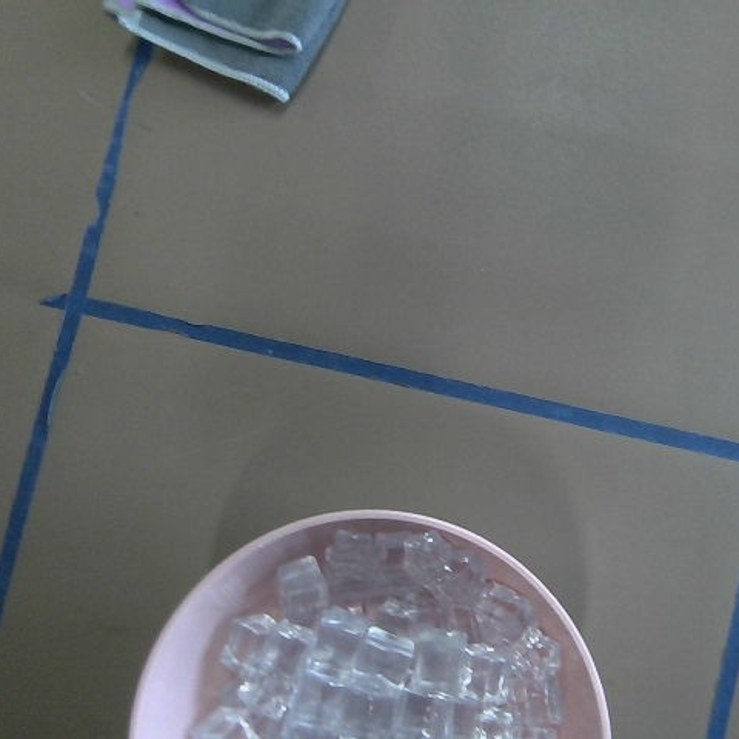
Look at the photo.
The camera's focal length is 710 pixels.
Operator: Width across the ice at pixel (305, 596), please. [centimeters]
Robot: 2.3
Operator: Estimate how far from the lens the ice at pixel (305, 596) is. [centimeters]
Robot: 35.2
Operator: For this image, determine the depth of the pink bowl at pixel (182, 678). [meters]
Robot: 0.328
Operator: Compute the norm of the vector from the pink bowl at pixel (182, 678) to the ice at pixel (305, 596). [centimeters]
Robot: 6.4
